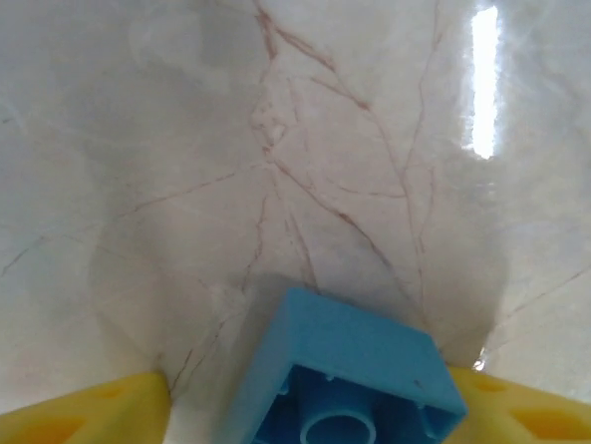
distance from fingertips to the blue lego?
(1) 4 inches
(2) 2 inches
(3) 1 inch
(3)
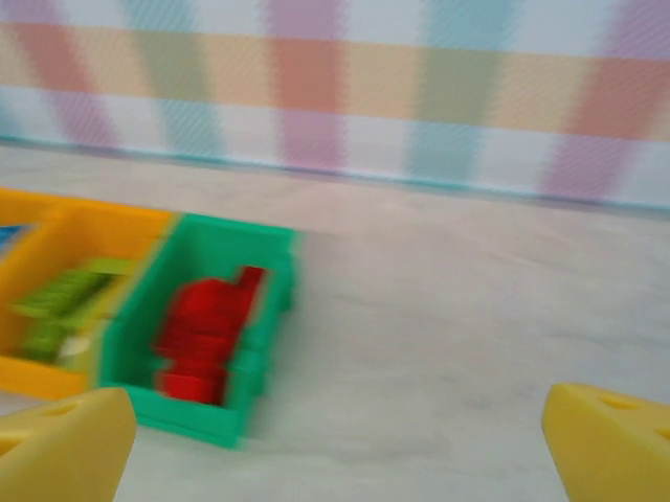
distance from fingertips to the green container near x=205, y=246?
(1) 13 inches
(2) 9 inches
(1)
